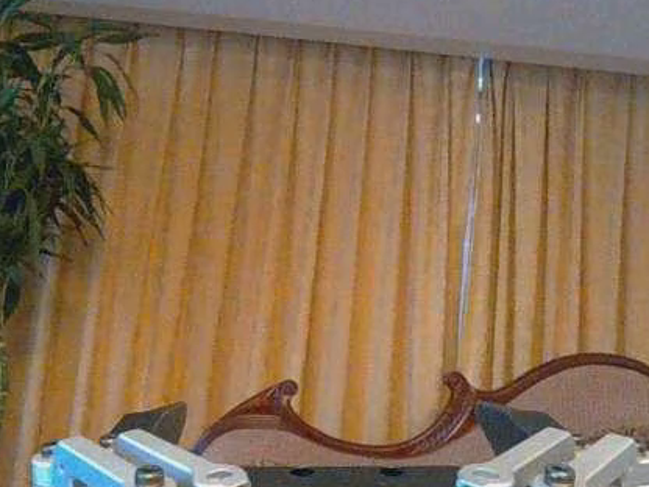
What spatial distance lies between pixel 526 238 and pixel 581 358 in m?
0.718

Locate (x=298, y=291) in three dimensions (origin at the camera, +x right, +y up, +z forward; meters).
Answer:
(-0.109, -0.200, 2.555)

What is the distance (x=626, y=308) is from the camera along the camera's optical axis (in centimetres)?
267.3

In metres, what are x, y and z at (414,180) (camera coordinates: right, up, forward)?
(0.384, 0.270, 2.676)

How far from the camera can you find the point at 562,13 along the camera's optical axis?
2247mm

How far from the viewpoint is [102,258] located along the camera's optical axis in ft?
8.323

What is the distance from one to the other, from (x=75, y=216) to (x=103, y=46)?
2.896 feet

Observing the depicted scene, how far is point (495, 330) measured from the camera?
2.598 m

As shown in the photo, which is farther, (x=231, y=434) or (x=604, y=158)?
(x=604, y=158)

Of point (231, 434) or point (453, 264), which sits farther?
point (453, 264)

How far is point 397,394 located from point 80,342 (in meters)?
1.322

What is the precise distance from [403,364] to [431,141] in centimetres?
97.0

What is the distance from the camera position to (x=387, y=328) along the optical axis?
256.6 cm

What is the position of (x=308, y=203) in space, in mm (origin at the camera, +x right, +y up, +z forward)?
(-71, 167, 2620)

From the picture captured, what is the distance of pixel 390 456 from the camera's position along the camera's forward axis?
1.948 meters

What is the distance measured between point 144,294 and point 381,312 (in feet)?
3.265

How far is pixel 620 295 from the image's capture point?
2.703 metres

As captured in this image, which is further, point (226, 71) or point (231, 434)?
point (226, 71)

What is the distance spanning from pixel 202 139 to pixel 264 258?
1.918 ft

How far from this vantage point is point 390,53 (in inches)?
109.07

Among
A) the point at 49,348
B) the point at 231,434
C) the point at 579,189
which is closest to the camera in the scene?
the point at 231,434

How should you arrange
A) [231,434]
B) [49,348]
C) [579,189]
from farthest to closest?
1. [579,189]
2. [49,348]
3. [231,434]

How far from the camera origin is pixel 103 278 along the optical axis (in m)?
2.524
